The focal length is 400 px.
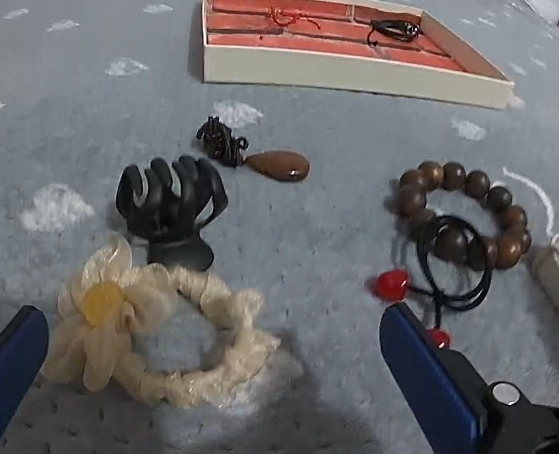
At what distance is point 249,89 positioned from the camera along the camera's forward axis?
32.3cm

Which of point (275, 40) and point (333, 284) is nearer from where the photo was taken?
point (333, 284)

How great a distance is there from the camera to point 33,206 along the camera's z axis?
0.190m

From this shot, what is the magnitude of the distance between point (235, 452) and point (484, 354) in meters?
0.122

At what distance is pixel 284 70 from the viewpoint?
32.6 cm

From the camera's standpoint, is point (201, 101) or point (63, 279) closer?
point (63, 279)

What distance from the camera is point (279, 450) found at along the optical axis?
134 millimetres

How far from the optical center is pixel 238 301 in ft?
0.502

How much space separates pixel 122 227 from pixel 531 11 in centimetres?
155.6

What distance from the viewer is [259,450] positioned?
0.133 m

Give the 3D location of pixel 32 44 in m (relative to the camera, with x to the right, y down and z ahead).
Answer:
(-0.265, -0.200, 0.348)

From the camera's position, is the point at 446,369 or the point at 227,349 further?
the point at 227,349

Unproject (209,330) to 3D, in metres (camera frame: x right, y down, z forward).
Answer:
(-0.028, 0.043, 0.164)

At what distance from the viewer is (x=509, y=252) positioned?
0.205 meters

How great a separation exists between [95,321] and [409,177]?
0.194m

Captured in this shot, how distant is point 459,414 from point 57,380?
13.6cm

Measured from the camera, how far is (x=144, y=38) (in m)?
0.381

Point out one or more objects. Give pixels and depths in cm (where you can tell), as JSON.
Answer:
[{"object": "black bracelet", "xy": [395, 29]}, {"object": "brick-lined tray", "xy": [343, 74], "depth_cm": 33.4}, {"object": "cream flower hair tie", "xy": [147, 329]}, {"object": "brown pendant", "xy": [278, 165], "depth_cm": 24.5}, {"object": "red cord bracelet", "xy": [287, 19]}]
